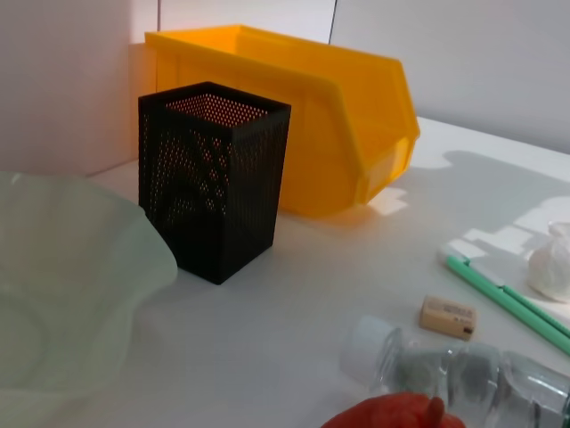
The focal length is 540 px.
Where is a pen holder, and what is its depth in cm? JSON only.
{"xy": [215, 178], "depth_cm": 32.9}
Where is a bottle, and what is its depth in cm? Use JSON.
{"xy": [463, 375], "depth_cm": 24.7}
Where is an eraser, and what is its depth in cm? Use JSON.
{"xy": [447, 317], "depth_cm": 33.7}
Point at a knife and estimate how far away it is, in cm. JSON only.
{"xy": [508, 299], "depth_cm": 36.8}
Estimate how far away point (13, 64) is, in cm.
37.7
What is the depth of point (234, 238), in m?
0.356
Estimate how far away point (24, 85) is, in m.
0.390
